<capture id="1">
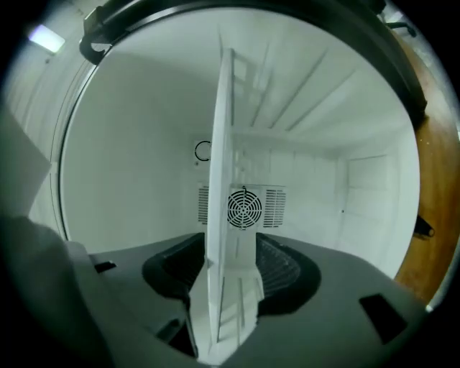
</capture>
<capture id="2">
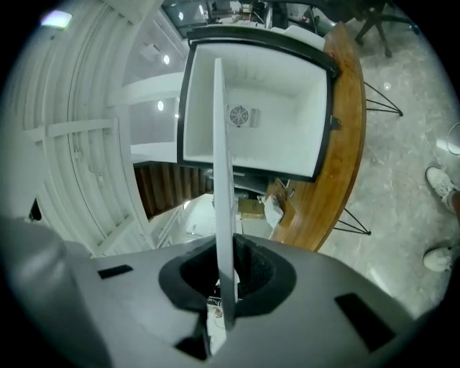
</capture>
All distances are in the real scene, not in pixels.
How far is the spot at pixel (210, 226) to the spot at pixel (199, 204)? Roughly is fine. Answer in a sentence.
They're about 1149 mm apart.
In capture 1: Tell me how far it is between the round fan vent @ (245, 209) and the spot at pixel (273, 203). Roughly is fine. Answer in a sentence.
They're about 67 mm apart.
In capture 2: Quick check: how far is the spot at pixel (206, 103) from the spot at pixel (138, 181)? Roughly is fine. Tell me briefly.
roughly 2223 mm
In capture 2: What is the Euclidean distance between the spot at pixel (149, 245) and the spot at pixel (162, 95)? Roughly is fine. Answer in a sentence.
The distance is about 2911 mm.
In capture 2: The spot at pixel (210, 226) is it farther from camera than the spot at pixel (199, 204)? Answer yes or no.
no
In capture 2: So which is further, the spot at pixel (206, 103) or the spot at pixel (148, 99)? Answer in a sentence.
The spot at pixel (148, 99) sits farther back.
